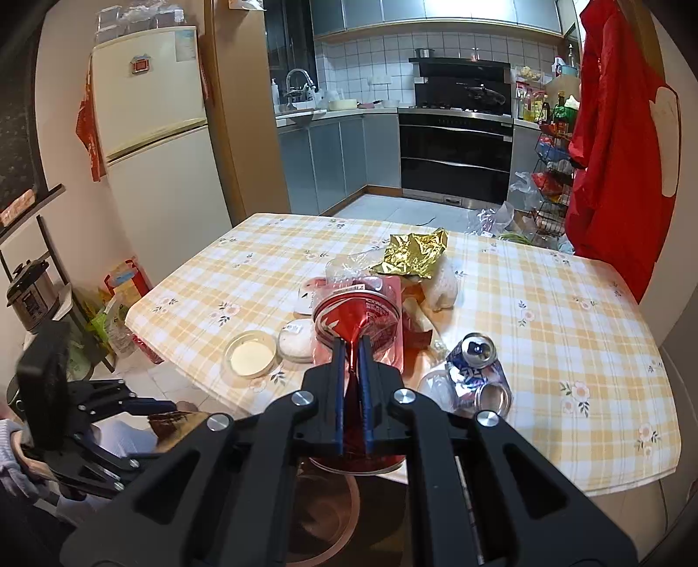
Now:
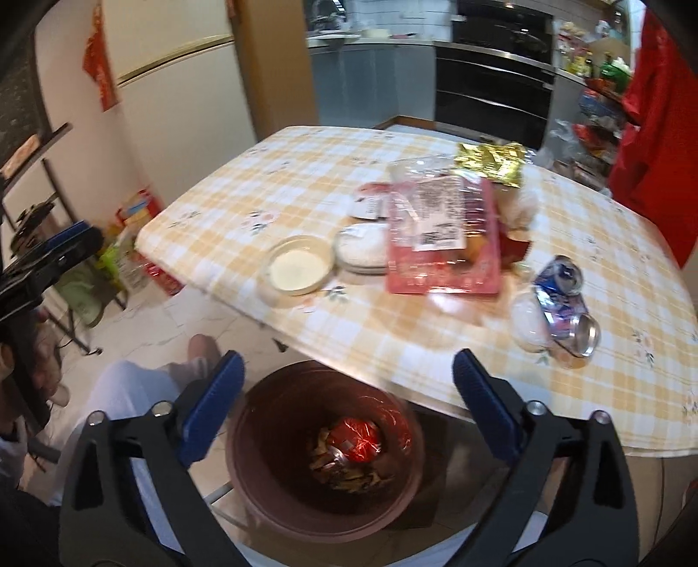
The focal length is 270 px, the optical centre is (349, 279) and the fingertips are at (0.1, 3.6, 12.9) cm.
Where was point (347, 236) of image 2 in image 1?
[287, 332]
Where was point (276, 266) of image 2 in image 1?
[235, 355]
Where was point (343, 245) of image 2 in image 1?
[283, 340]
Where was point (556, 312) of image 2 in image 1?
[465, 384]
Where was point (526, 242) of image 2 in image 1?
[427, 331]
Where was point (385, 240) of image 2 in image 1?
[313, 337]
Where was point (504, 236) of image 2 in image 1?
[407, 329]
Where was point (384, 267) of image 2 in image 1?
[313, 357]
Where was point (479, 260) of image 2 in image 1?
[386, 350]
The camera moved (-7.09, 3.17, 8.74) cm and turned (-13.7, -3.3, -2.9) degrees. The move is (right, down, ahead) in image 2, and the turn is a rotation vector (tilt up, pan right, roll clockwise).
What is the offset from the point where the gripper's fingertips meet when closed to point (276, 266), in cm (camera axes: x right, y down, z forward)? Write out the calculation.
In image 1: (235, 355)
Lens distortion: too large to triangulate
Depth by eye ≈ 33.5 cm
Right of the camera ≈ -9.3 cm
Down from the camera ≈ -1.6 cm
Offset = (right, down, depth) - fingertips = (-9.3, -1.6, 33.5) - (0.1, 3.6, 12.9) = (-9.4, -5.2, 20.6) cm
Would closing now pinch that exact spot? no
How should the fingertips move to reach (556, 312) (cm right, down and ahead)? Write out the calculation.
In image 1: (465, 384)
Lens distortion: too large to triangulate
Depth by eye ≈ 23.6 cm
Right of the camera ≈ 23.2 cm
Down from the camera ≈ 3.7 cm
Offset = (right, down, depth) - fingertips = (23.2, 3.7, 23.6) - (0.1, 3.6, 12.9) = (23.1, 0.1, 10.7) cm
Would closing now pinch that exact spot? no
